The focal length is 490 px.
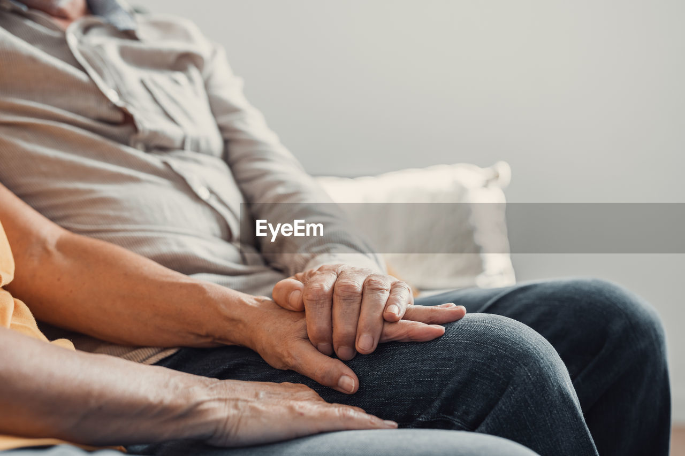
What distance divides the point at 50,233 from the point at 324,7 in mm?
1193

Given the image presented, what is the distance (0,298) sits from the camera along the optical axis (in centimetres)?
54

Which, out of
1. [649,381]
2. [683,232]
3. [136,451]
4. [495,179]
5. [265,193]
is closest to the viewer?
[136,451]

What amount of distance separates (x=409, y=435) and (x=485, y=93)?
139cm

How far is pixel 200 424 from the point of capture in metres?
0.44

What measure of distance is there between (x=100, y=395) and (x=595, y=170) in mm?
1617

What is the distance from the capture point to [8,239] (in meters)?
0.66

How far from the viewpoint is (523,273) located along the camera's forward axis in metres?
1.71

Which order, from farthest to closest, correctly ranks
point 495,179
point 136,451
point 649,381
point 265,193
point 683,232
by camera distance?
1. point 683,232
2. point 495,179
3. point 265,193
4. point 649,381
5. point 136,451

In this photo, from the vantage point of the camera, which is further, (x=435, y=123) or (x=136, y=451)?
(x=435, y=123)

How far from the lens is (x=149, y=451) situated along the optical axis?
51 centimetres

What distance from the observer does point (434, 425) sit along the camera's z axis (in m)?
0.53

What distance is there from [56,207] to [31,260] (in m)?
0.12

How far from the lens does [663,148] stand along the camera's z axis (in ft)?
5.15

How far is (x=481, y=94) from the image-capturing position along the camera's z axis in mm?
1593

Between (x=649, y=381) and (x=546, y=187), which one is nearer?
(x=649, y=381)

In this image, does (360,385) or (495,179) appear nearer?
(360,385)

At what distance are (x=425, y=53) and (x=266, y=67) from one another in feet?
1.71

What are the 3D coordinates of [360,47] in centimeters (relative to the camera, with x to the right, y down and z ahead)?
(6, -59, 159)

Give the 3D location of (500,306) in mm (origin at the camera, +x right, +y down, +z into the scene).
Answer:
(242, 120, 746)

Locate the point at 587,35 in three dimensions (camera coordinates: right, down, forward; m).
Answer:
(0.77, -0.61, 1.54)

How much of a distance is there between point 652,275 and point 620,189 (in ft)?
1.06

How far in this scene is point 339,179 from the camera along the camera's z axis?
142 centimetres
